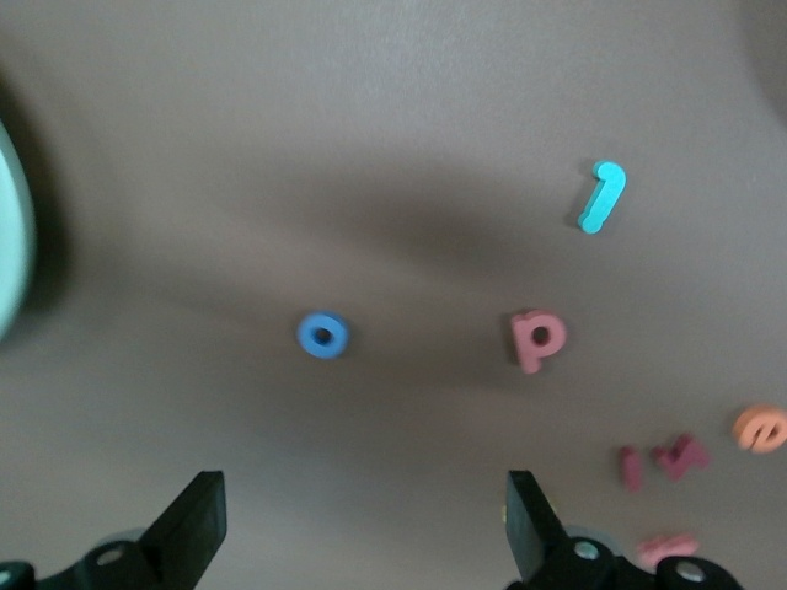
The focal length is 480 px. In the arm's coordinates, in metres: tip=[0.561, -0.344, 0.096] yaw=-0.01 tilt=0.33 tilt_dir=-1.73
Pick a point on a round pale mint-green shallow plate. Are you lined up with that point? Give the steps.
Round pale mint-green shallow plate: at (17, 226)
Going straight down, the gripper lands at: (386, 339)
Error right in the image ≈ -0.164 m
Error up in the image ≈ 0.070 m
Image right, in the arm's axes = (cos(yaw), sin(yaw)) = (cos(-0.01), sin(-0.01)) = (1.000, -0.010)
Image up, in the arm's axes = (-sin(yaw), cos(yaw)) = (0.010, 1.000)
Move = error right × image right + error up × image up = -0.164 × (1.000, -0.010) + 0.070 × (0.010, 1.000) = (-0.163, 0.072) m
Target = tip + move = (0.561, -0.344) + (-0.163, 0.072) = (0.398, -0.272) m
Distance to move = √((-0.163)² + 0.072²) = 0.178 m
Lined up (within 0.02 m)? 0.178 ≥ 0.02, so no
